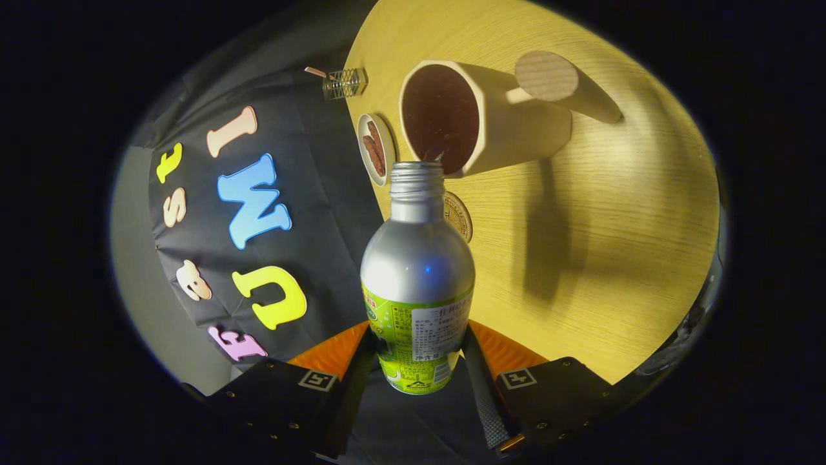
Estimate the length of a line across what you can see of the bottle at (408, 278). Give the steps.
Physical size ≈ 5.5 cm
Endpoints: (361, 278), (474, 278)
Apparent size = 474 - 361 = 113 px
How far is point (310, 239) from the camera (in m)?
0.699
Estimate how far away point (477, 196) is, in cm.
24.8
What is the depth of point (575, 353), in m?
0.177
